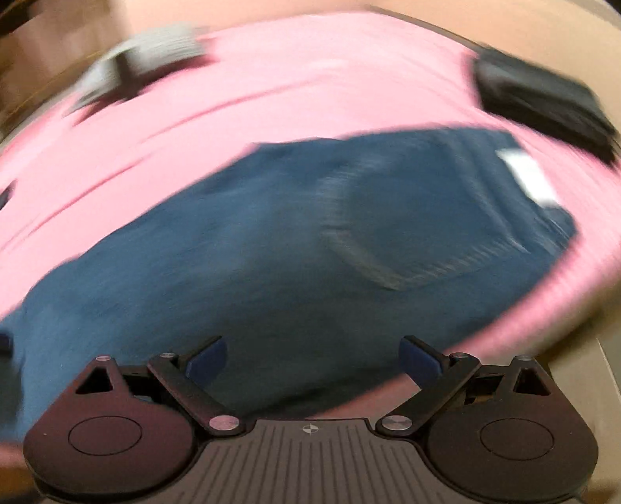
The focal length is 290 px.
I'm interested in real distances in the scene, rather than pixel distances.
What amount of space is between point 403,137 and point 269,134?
15.5 centimetres

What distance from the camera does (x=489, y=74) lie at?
0.403 meters

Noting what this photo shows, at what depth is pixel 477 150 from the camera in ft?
0.906

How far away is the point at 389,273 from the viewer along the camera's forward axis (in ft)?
0.658

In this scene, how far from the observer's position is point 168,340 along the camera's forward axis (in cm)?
18.4

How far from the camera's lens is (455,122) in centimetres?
33.5

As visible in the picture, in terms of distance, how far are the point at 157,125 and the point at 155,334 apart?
1.163ft

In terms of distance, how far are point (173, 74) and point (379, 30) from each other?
1.994 feet

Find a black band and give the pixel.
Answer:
(125,74)

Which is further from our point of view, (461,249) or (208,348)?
(461,249)

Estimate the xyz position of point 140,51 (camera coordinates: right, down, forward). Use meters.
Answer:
(-0.435, -0.528, 0.526)

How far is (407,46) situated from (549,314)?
2.275ft

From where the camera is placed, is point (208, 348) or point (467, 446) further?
point (208, 348)

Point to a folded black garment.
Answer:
[542,98]

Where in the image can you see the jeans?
(271, 252)

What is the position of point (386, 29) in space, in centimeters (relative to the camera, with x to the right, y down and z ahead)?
(24.3, -70.6, 70.1)

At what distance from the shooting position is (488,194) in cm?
24.1

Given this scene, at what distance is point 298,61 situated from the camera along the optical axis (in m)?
0.494

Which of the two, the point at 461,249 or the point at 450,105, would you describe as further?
the point at 450,105

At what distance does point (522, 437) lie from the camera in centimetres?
3.9
